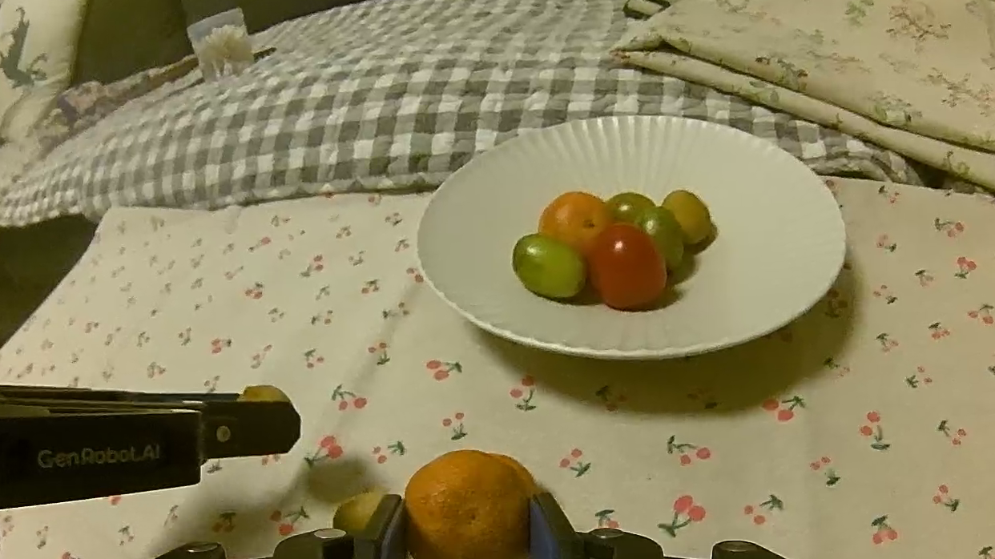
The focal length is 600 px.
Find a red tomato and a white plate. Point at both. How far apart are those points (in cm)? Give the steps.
Red tomato: at (625, 263), depth ≈ 25.4 cm
White plate: at (776, 256), depth ≈ 25.7 cm
Gap across the image ≈ 7.9 cm
Depth gap = 25.7 − 25.4 = 0.3 cm
Distance = √(gap across the image² + depth gap²) = √(7.9² + 0.3²) = 7.9 cm
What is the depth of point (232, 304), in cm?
36.0
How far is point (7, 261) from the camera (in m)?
0.69
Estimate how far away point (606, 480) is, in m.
0.22
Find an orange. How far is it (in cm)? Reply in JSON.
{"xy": [469, 498], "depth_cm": 13.2}
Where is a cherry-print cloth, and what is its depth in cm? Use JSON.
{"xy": [914, 440], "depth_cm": 19.2}
